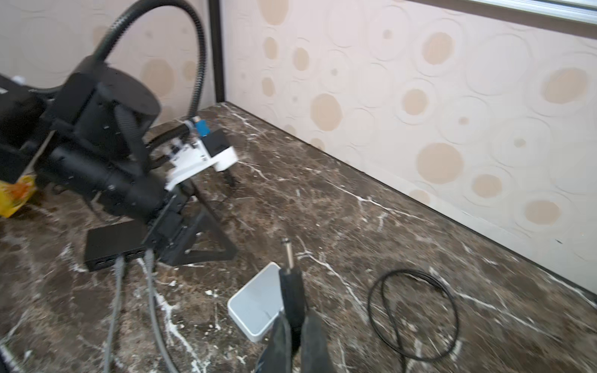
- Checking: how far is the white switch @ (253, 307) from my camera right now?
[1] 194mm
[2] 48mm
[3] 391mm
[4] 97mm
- [3]
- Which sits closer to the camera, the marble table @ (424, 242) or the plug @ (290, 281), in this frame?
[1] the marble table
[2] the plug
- [2]
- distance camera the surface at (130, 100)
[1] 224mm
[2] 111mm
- [1]
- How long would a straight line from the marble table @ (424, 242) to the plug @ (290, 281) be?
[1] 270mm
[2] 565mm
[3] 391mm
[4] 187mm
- [2]
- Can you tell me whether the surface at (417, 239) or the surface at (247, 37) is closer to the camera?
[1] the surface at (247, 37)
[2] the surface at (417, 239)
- [2]
